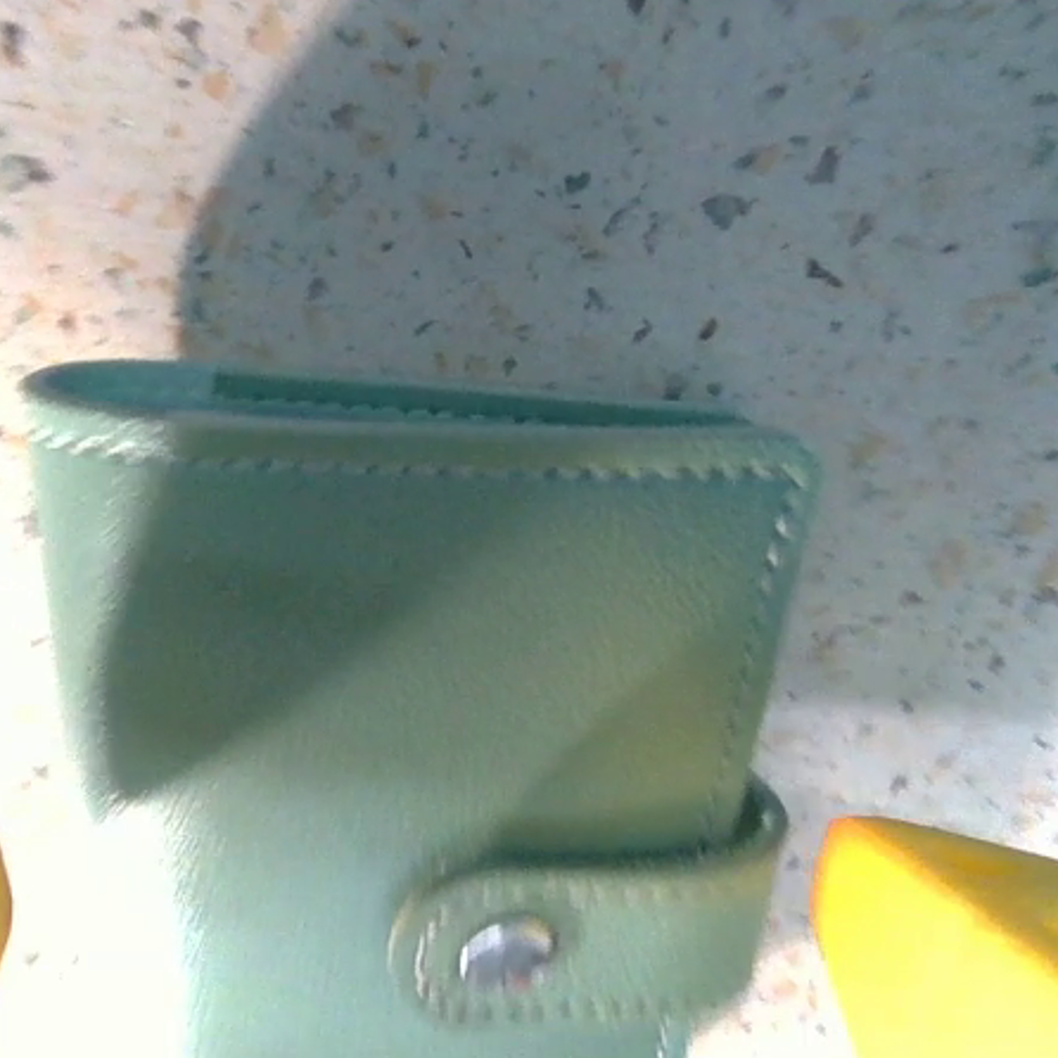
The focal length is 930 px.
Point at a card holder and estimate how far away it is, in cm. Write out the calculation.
Location: (416, 660)
Edges: (65, 722), (760, 722)
Size in the image = 760 - 65 = 695 px
True size: about 6.9 cm
Depth = focal length * true size / size in the image = 930 * 6.9 / 695 = 9.2 cm
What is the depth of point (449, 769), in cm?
8.8
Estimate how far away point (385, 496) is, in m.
0.079
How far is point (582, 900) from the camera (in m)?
0.092
